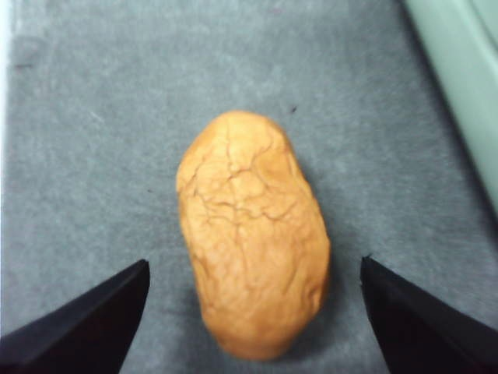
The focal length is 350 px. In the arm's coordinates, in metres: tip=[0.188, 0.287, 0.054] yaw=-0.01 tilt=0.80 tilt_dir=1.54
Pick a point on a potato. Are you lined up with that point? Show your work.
Potato: at (251, 221)
Spot straight below the gripper: (257, 270)
Error right in the image ≈ -0.003 m
Error up in the image ≈ 0.013 m
Image right, in the arm's axes = (cos(yaw), sin(yaw)) = (cos(-0.01), sin(-0.01)) = (1.000, -0.010)
Image up, in the arm's axes = (-sin(yaw), cos(yaw)) = (0.010, 1.000)
Move = error right · image right + error up · image up = -0.003 · (1.000, -0.010) + 0.013 · (0.010, 1.000) = (-0.003, 0.013) m
New position = tip + move = (0.188, 0.287) + (-0.003, 0.013) = (0.185, 0.300) m
Distance to move = √((-0.003)² + 0.013²) = 0.013 m
Lined up (within 0.02 m)? 0.013 < 0.02, so yes
